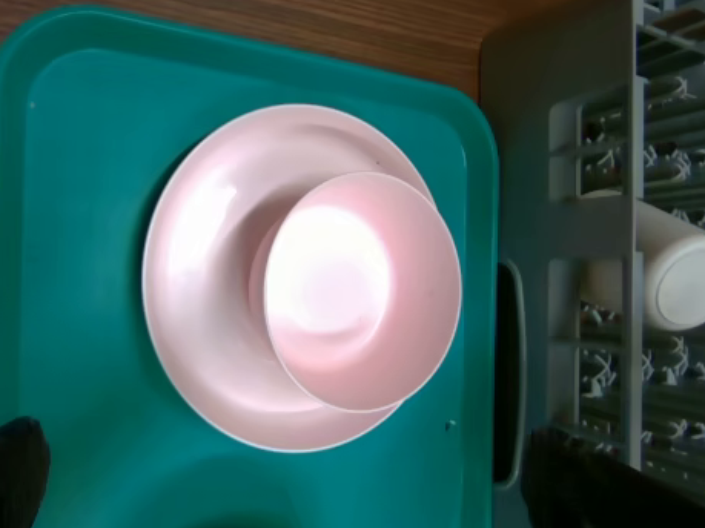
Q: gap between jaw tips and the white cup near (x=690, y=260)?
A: 27.7 cm.
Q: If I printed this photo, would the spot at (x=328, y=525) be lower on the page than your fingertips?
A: Yes.
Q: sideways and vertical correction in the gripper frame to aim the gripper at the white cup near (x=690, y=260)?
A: Right: 21.6 cm and down: 3.9 cm.
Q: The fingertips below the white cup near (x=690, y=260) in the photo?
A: Yes.
